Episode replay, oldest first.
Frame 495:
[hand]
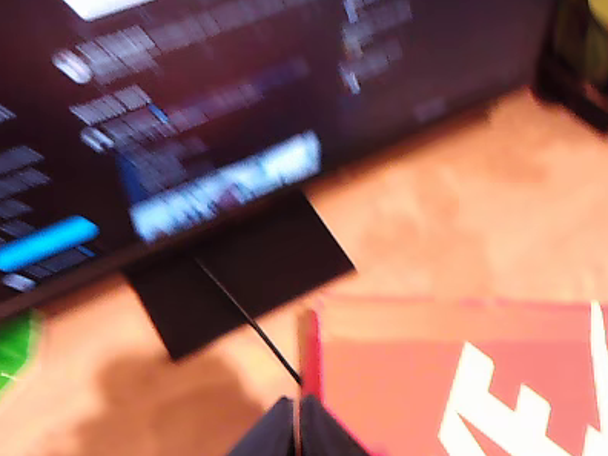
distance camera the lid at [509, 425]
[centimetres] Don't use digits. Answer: forty-four centimetres
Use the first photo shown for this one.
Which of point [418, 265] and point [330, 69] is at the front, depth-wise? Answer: point [330, 69]
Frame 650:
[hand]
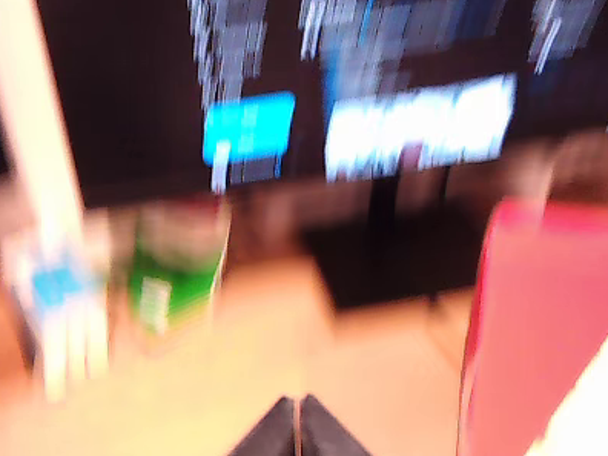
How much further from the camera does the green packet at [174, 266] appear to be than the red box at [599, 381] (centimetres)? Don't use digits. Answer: twenty-seven centimetres
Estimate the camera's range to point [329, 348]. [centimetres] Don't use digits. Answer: fifty-four centimetres
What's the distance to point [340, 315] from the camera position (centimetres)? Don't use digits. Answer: fifty-seven centimetres
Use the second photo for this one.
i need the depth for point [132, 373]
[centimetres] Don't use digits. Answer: fifty-three centimetres
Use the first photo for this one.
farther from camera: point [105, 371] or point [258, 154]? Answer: point [105, 371]
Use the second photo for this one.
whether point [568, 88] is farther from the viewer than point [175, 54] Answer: yep
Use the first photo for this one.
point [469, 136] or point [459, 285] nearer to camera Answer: point [459, 285]
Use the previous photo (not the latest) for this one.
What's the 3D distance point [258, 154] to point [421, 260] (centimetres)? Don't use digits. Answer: twenty-two centimetres
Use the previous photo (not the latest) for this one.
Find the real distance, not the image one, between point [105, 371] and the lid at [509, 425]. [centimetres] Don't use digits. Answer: thirty-two centimetres
